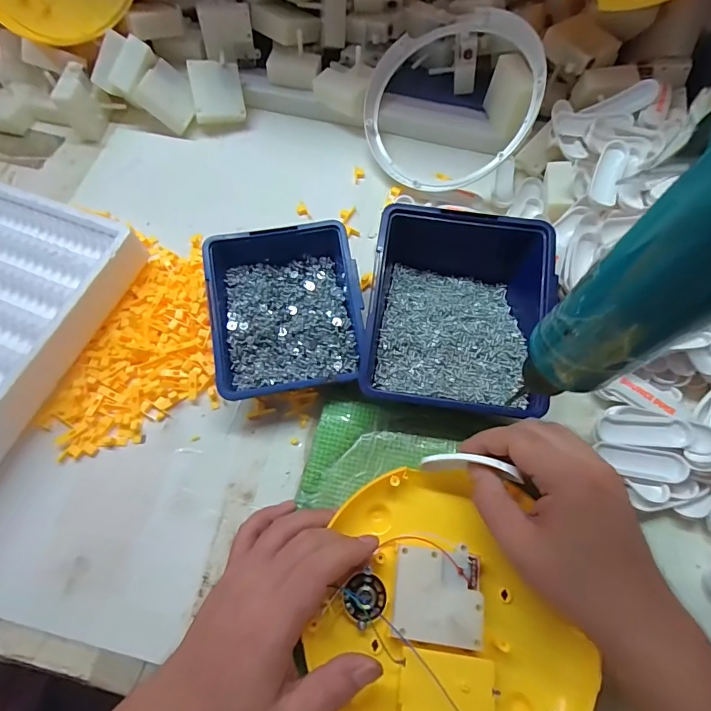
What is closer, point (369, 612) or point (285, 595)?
point (285, 595)

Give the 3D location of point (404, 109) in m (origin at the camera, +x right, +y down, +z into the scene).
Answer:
(0.055, -0.278, 0.472)

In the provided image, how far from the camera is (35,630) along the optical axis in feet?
0.97

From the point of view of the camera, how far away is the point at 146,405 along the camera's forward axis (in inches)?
13.84

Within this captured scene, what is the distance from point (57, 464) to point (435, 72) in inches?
21.70

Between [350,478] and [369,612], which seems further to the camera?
[350,478]

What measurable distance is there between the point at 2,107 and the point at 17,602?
51.9cm

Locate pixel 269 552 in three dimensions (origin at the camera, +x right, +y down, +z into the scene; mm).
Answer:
(-56, 126, 268)

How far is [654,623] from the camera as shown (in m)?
0.22

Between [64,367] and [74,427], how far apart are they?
0.05 meters

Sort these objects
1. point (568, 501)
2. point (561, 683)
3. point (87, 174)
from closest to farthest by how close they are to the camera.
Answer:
point (568, 501) → point (561, 683) → point (87, 174)

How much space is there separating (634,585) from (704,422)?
0.18 meters

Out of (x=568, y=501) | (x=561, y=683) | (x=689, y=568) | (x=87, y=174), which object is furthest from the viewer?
(x=87, y=174)

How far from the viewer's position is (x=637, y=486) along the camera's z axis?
328mm

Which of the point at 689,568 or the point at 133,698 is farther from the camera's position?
the point at 689,568

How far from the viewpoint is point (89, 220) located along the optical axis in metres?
0.37

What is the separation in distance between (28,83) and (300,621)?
62.1 centimetres

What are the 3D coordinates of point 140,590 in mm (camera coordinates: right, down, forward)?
(-158, 173, 307)

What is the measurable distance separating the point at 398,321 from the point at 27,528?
0.33m

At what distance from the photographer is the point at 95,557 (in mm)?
313

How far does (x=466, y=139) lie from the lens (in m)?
0.48

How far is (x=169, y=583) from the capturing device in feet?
1.01

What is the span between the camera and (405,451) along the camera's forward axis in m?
0.34
